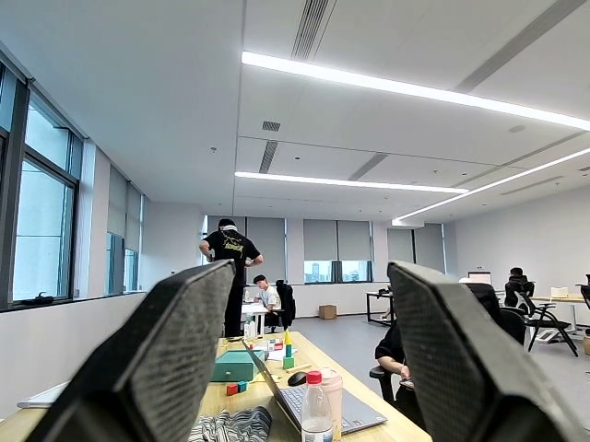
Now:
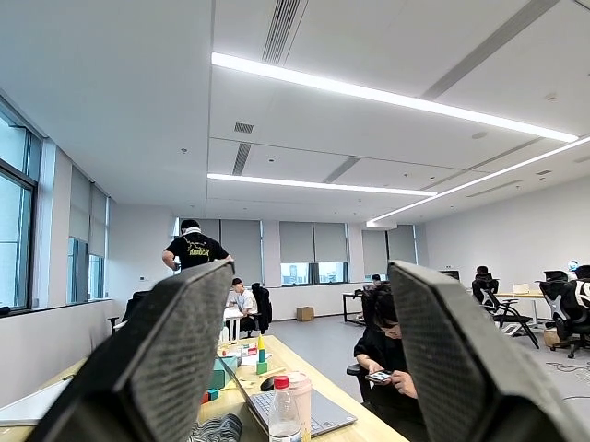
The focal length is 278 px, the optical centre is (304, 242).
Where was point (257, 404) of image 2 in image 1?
[286, 398]
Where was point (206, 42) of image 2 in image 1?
[236, 42]
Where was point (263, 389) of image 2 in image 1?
[290, 383]
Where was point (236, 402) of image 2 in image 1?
[264, 395]
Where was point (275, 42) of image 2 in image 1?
[304, 39]
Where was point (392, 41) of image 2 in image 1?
[425, 33]
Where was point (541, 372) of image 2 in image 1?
on the gripper
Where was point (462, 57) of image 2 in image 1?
[499, 47]
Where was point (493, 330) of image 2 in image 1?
on the gripper
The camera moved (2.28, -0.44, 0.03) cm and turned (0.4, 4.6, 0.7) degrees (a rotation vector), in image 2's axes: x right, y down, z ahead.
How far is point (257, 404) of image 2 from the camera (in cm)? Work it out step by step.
Match in image 1: (286, 398)
Lens distortion: small
With the camera's turn undone = (286, 398) rotated by (-0.4, -4.6, -0.7) degrees = (265, 402)
Parallax in x = 265 − 257 = 8 px, too small to triangulate
Depth by eye ≈ 79.0 cm
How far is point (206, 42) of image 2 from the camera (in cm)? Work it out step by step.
Match in image 1: (236, 42)
Lens distortion: small
With the camera's turn undone = (236, 42) rotated by (-0.4, -4.6, -0.7) degrees = (210, 41)
Parallax in x = 210 − 206 = 4 px, too small to triangulate
Depth by eye ≈ 152.1 cm
